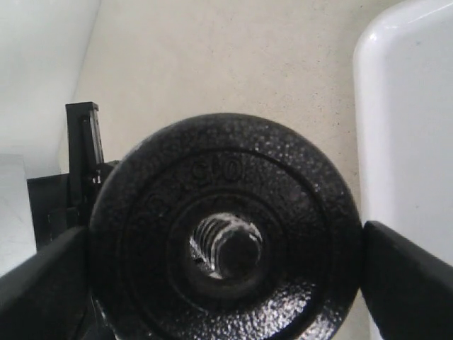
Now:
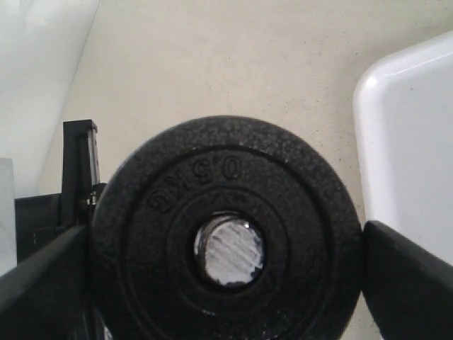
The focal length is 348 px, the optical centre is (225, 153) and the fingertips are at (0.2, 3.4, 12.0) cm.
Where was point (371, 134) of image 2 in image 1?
[370, 96]
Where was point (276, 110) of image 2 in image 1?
[276, 74]
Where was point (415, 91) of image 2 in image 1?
[420, 47]
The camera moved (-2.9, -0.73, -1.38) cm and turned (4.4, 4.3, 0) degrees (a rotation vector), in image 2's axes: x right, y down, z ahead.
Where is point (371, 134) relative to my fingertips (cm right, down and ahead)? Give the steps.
In image 1: (370, 96)
Lens distortion: small
With the camera's turn undone = (370, 96) rotated by (-4.4, -4.3, 0) degrees = (339, 124)
Shift in x = 339 − 371 = -32 px
Pixels from centre = 339 − 225 = 114 px
Depth = (focal length × move right − pixels from centre × move ahead) ÷ shift = (348 × (-2.9) − 114 × (-1.38)) ÷ (-32) = (-1009.2 − (-157.32)) ÷ (-32) = -851.88 ÷ (-32) = 26.6 cm
Right of the camera = (x − centre x) × depth ÷ focal length = (371 − 225) × 26.6 ÷ 348 = 11.2 cm
Down from the camera = (y − centre y) × depth ÷ focal length = (134 − 153) × 26.6 ÷ 348 = -1.5 cm
Offset = (right, down, depth) − fingertips = (11.2, -1.5, 26.6) − (0.2, 3.4, 12.0) = (11.0, -4.9, 14.6) cm
Between the fingers? no
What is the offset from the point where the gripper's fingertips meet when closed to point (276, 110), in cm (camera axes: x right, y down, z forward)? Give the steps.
In image 1: (276, 74)
Lens distortion: small
With the camera's turn undone = (276, 74) rotated by (-4.4, -4.3, 0) degrees = (249, 102)
Shift in x = 249 − 276 = -27 px
Pixels from centre = 249 − 225 = 24 px
Depth = (focal length × move right − pixels from centre × move ahead) ÷ shift = (348 × (-2.9) − 24 × (-1.38)) ÷ (-27) = (-1009.2 − (-33.12)) ÷ (-27) = -976.08 ÷ (-27) = 36.2 cm
Right of the camera = (x − centre x) × depth ÷ focal length = (276 − 225) × 36.2 ÷ 348 = 5.3 cm
Down from the camera = (y − centre y) × depth ÷ focal length = (110 − 153) × 36.2 ÷ 348 = -4.5 cm
Offset = (right, down, depth) − fingertips = (5.3, -4.5, 36.2) − (0.2, 3.4, 12.0) = (5.1, -7.9, 24.2) cm
Between the fingers? no
